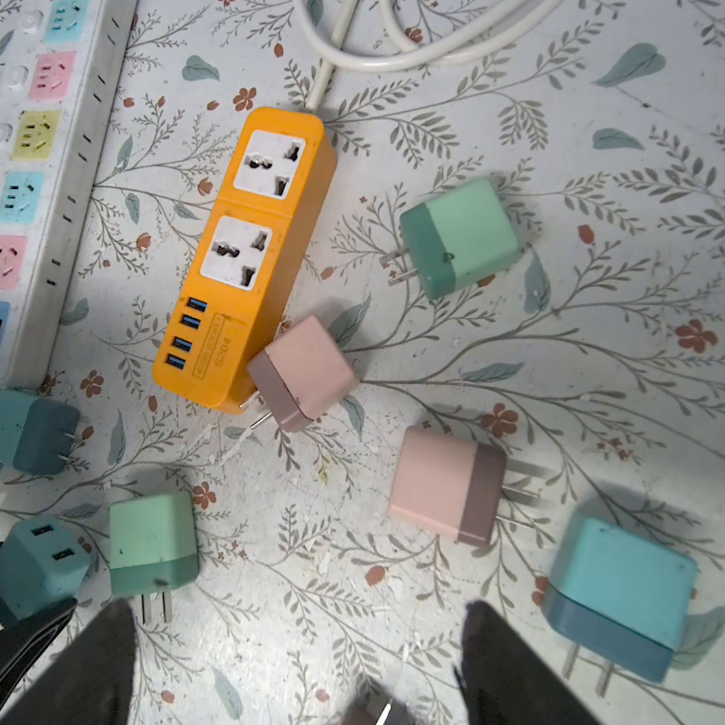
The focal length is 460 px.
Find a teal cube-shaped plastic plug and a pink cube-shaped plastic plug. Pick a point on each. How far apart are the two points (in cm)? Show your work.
Teal cube-shaped plastic plug: at (155, 554), depth ≈ 23.9 cm
Pink cube-shaped plastic plug: at (302, 374), depth ≈ 23.3 cm
Gap across the image ≈ 11.5 cm
Depth gap = 23.9 − 23.3 = 0.6 cm
Distance = √(gap across the image² + depth gap²) = √(11.5² + 0.6²) = 11.5 cm
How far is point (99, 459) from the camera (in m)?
0.29
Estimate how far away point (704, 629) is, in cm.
19.1
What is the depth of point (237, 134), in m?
0.30
